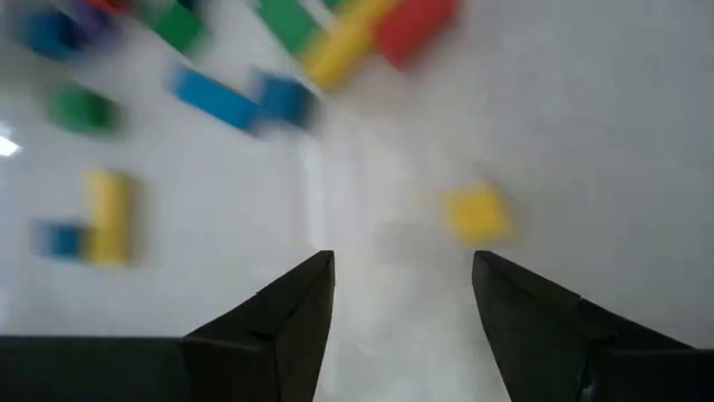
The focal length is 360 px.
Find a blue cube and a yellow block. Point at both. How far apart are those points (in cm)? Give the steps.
Blue cube: pixel (199, 89), depth ~ 27.7 cm
Yellow block: pixel (480, 221), depth ~ 21.4 cm
Offset in the image plane ~ 21.9 cm
Depth offset = 27.7 - 21.4 = 6.3 cm
Straight-line distance = sqrt(offset in the image plane**2 + depth offset**2) = sqrt(21.9**2 + 6.3**2) = 22.8 cm
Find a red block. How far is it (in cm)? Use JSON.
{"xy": [417, 18], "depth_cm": 22.7}
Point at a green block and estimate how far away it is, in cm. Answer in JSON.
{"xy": [180, 27], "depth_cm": 28.1}
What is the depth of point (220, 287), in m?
0.287
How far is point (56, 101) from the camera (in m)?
0.289
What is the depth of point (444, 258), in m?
0.249
